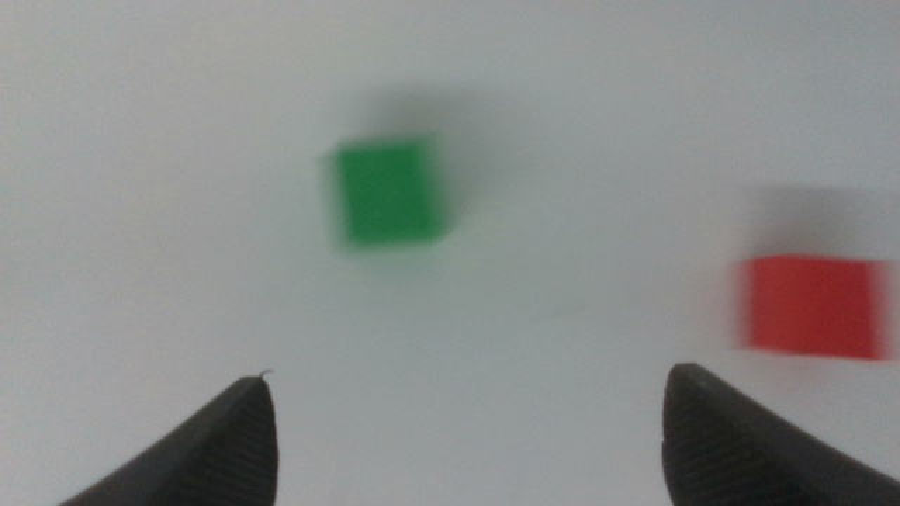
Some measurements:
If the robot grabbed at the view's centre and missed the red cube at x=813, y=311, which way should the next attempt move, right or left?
right
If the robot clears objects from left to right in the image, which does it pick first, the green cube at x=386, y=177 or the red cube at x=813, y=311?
the green cube
